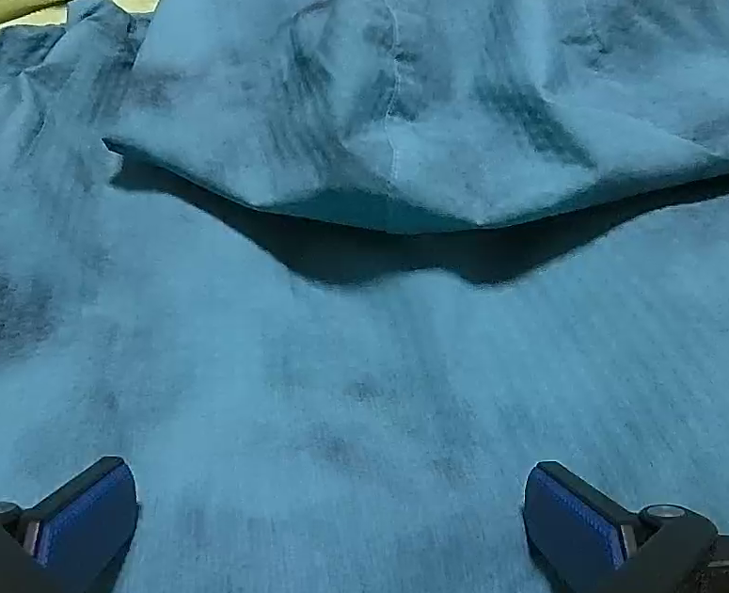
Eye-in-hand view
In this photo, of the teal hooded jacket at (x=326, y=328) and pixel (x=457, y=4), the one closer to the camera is the teal hooded jacket at (x=326, y=328).
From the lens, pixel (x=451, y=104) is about 25.1 centimetres away.
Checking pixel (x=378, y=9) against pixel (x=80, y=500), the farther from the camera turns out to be pixel (x=378, y=9).
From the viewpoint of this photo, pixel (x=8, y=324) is 21.5 centimetres away.
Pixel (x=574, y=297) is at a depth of 21.6 centimetres.
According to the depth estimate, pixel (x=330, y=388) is 20.2 centimetres from the camera.
